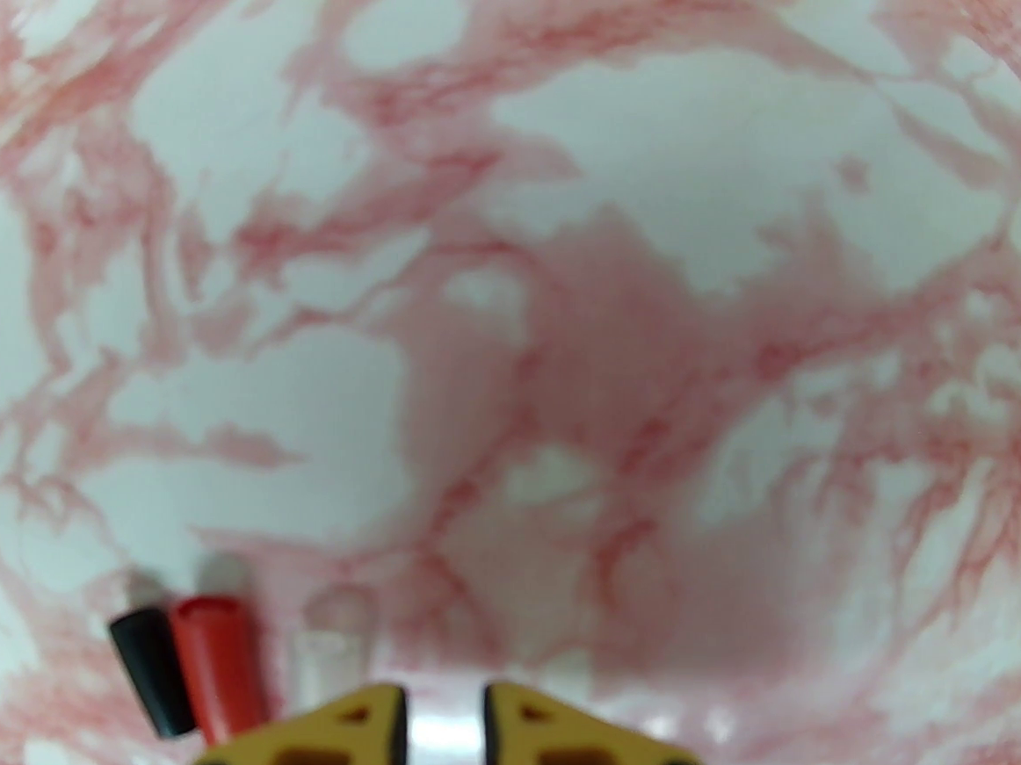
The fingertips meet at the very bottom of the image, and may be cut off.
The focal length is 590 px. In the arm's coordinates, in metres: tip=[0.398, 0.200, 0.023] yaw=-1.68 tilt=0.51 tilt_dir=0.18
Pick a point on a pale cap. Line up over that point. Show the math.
Pale cap: pixel (332, 641)
Spot straight below the gripper: (477, 666)
Error right in the image ≈ -0.031 m
Error up in the image ≈ 0.004 m
Image right, in the arm's axes = (cos(yaw), sin(yaw)) = (cos(-1.68), sin(-1.68)) = (-0.109, -0.994)
Image up, in the arm's axes = (-sin(yaw), cos(yaw)) = (0.994, -0.109)
Move = error right × image right + error up × image up = -0.031 × (-0.109, -0.994) + 0.004 × (0.994, -0.109) = (0.007, 0.030) m
New position = tip + move = (0.398, 0.200) + (0.007, 0.030) = (0.405, 0.230) m
Distance to move = √(0.007² + 0.030²) = 0.031 m
Lined up before moving (within 0.02 m)? 0.031 ≥ 0.02, so no
